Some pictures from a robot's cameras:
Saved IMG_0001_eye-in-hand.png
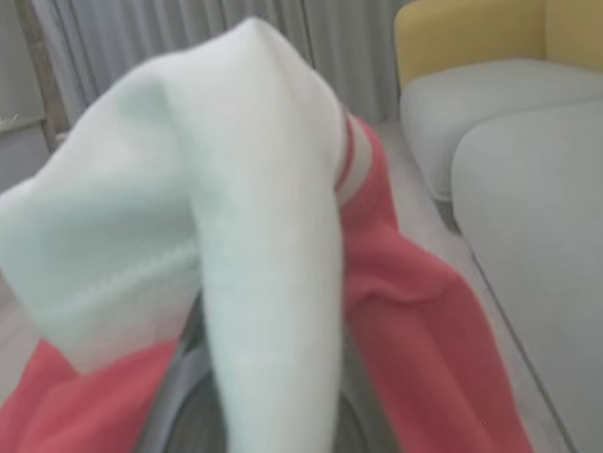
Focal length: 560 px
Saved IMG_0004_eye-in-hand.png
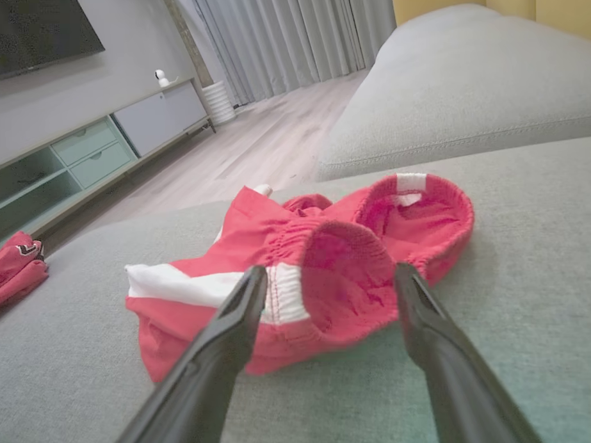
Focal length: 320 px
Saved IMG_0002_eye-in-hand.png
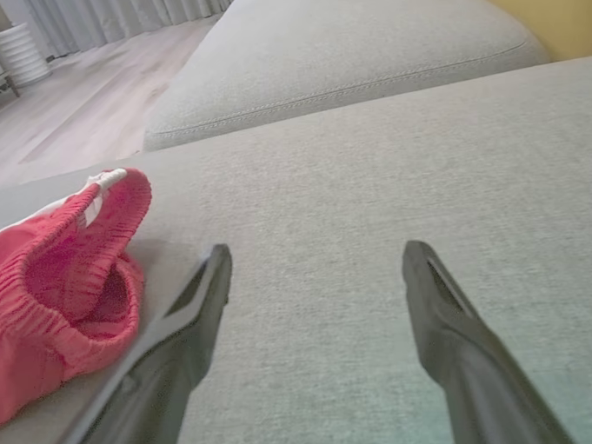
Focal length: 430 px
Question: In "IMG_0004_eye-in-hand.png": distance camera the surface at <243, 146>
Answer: 2.30 m

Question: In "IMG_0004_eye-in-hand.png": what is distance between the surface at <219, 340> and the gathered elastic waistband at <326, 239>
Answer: 0.09 m

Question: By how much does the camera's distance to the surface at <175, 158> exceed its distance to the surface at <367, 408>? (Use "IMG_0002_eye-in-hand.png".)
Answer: 0.21 m

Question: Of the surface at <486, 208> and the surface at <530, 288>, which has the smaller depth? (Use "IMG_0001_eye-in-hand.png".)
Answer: The surface at <530, 288>

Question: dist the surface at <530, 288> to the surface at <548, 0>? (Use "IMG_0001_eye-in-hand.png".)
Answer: 1.97 m

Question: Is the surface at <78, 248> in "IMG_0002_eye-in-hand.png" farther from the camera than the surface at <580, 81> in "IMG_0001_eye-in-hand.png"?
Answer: No

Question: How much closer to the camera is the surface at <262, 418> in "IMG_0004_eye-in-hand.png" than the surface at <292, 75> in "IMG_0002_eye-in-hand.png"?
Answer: 0.41 m

